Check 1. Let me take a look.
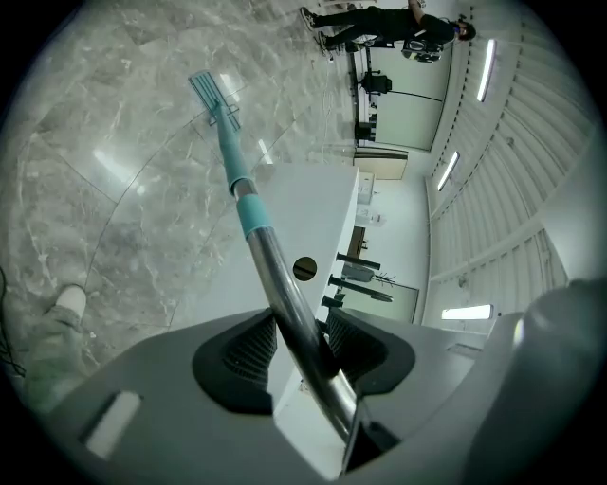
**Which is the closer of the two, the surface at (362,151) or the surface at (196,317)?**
The surface at (196,317)

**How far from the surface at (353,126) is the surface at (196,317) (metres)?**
5.409 m

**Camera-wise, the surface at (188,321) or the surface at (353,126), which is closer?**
The surface at (188,321)

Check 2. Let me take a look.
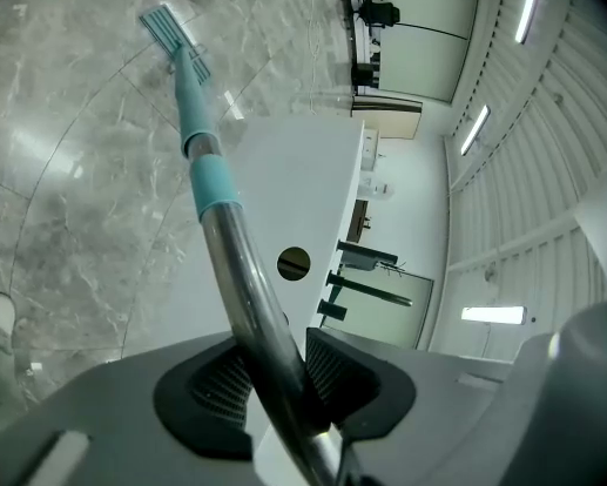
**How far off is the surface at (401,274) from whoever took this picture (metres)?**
3.587 m

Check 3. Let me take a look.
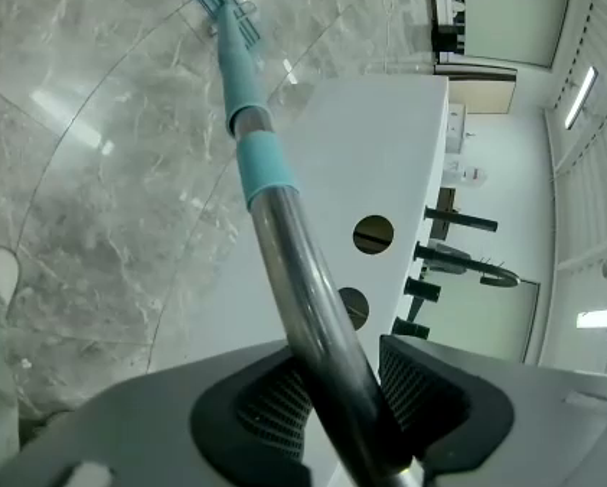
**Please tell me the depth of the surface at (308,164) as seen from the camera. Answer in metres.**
0.721 m

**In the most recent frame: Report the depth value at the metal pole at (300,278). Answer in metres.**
0.101 m

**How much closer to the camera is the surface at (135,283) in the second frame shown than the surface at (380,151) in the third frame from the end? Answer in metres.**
3.659 m

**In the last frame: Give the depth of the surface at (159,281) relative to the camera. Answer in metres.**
0.576 m

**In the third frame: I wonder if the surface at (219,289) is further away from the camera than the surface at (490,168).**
Nope

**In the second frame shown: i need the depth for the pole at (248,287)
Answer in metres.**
0.093 m

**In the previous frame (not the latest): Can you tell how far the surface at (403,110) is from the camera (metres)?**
3.661 m

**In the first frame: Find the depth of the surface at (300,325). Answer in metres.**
0.083 m

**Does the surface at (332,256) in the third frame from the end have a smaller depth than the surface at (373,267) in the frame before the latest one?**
Yep

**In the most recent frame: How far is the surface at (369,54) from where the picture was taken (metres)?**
1.150 m

